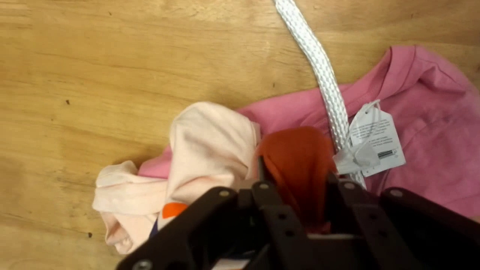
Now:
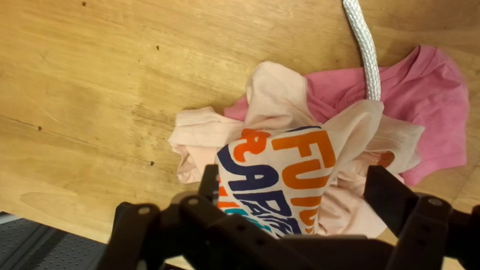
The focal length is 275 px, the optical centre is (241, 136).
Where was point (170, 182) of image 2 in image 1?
[113, 255]
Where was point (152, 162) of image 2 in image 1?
[90, 234]
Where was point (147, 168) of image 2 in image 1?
[86, 241]
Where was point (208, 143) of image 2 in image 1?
[125, 209]
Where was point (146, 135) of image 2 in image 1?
[77, 203]
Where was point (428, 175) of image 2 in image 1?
hidden
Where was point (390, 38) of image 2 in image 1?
[340, 43]
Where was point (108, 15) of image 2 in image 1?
[13, 75]
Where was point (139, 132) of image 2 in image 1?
[69, 200]
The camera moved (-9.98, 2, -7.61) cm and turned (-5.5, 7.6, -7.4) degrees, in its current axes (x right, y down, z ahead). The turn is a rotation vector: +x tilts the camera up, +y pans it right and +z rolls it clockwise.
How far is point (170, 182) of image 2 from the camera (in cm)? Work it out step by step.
Same point in image 1: (113, 255)
Lens distortion: small
Without the rotation = (113, 255) rotated by (5.5, -7.6, 7.4) degrees = (57, 212)
Shift in x = 57 − 170 = -113 px
Pixels from centre = 57 − 241 = -184 px
Depth = (focal length × move right − pixels from centre × move ahead) ÷ shift = (275 × (-9.98) − (-184) × (-7.61)) ÷ (-113) = (-2744.5 − 1400.24) ÷ (-113) = -4144.74 ÷ (-113) = 36.7 cm
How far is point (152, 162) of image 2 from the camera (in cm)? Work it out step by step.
Same point in image 1: (90, 234)
Lens distortion: small
Without the rotation = (90, 234) rotated by (5.5, -7.6, 7.4) degrees = (33, 189)
Shift in x = 33 − 152 = -119 px
Pixels from centre = 33 − 241 = -208 px
Depth = (focal length × move right − pixels from centre × move ahead) ÷ shift = (275 × (-9.98) − (-208) × (-7.61)) ÷ (-119) = (-2744.5 − 1582.88) ÷ (-119) = -4327.38 ÷ (-119) = 36.4 cm
